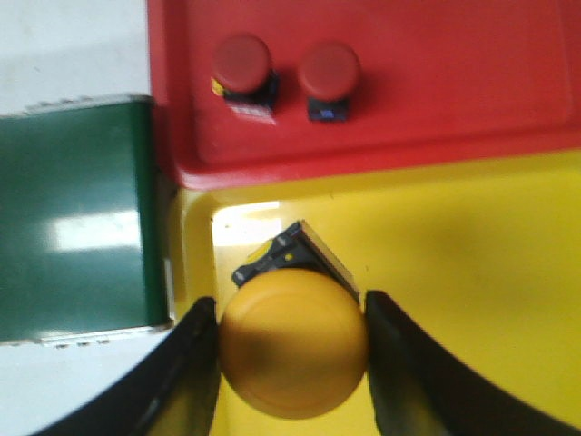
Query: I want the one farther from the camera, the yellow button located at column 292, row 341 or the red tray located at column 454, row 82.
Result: The red tray
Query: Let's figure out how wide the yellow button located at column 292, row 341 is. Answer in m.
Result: 0.03 m
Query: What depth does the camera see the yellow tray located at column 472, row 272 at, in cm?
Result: 33 cm
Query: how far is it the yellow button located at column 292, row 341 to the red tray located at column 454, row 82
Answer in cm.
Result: 30 cm
